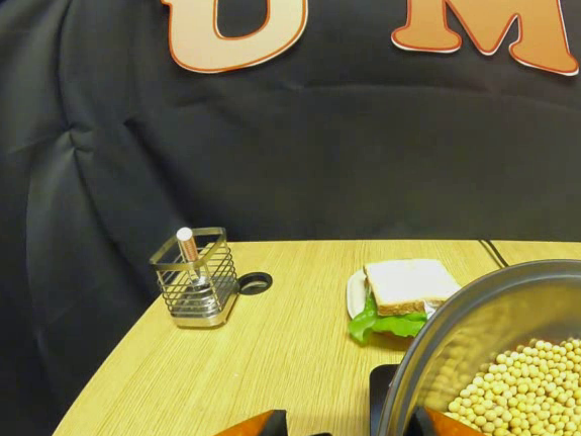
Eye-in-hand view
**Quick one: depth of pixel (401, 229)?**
56.7 centimeters

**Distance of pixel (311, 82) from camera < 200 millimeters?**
No

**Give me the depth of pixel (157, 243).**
74.1 centimeters

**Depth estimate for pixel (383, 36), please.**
44.0 centimeters

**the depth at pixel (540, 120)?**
40.8 centimeters

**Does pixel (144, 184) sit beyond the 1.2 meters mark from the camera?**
No

